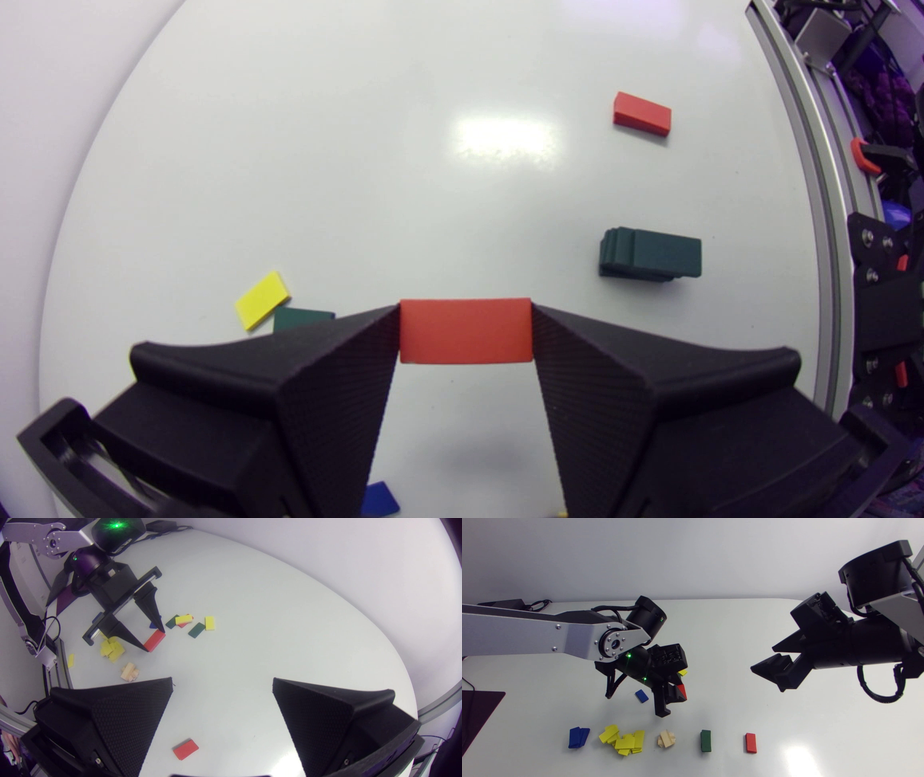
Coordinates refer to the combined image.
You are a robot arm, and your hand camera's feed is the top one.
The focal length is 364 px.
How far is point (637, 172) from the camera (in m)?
0.216
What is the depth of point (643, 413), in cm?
5.0
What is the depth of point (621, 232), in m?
0.180
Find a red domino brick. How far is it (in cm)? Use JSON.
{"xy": [467, 330], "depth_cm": 13.9}
